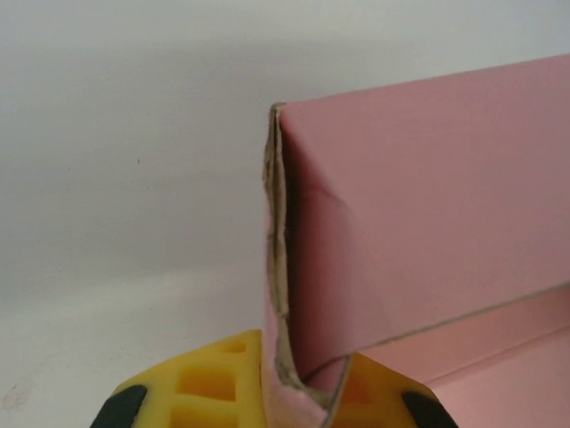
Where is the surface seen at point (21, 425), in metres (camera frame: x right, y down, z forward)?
(-0.130, 0.104, 0.181)

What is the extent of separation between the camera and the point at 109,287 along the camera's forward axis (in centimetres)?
21.5

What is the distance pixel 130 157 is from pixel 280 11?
197 mm

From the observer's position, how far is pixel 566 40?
0.47 m

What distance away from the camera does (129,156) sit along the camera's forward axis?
0.24 metres

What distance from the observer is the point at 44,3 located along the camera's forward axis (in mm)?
264

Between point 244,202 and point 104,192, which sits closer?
point 104,192

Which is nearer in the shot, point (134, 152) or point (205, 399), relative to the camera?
point (205, 399)

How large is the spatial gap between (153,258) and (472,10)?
44.1cm

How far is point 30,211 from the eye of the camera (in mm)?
215

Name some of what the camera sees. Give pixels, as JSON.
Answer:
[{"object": "smooth pink wall", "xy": [432, 229]}]

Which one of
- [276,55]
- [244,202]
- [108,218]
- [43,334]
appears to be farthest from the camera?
[276,55]

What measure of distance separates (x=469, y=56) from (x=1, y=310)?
45.7 centimetres

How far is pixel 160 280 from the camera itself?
8.86 inches

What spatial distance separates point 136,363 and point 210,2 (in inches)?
11.13

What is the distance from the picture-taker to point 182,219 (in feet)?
0.80

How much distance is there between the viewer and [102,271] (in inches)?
8.52

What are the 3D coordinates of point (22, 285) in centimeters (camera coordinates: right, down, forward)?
(-14.4, 3.9, 20.1)
